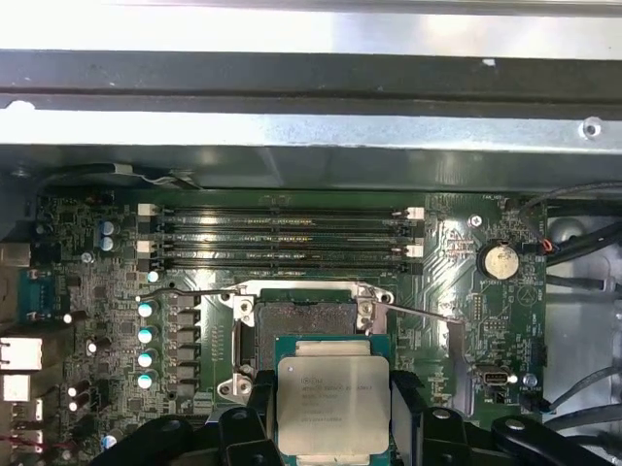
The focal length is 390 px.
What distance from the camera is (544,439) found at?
9.9cm

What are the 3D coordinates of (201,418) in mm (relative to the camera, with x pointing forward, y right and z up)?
(228, -64, -107)

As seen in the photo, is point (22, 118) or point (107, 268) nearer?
point (22, 118)

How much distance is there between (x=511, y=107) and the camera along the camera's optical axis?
77mm

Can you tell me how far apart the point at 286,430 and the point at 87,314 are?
150 mm

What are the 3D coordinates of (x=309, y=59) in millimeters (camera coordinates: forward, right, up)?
(76, 0, 36)

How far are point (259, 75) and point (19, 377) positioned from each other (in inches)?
8.46

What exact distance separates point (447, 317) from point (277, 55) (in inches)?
7.56

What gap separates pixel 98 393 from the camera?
22.5 cm

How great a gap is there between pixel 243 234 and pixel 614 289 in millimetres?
233

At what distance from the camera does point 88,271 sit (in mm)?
228

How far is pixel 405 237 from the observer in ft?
0.72

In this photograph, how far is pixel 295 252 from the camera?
22.6 centimetres

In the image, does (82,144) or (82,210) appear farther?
(82,210)

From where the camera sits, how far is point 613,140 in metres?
0.08

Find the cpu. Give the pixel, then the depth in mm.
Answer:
(332, 407), 146 mm

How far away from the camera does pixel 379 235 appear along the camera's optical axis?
0.22 m

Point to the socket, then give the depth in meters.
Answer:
[302, 313], 0.224 meters

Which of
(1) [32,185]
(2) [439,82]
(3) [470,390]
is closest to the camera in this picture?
(2) [439,82]
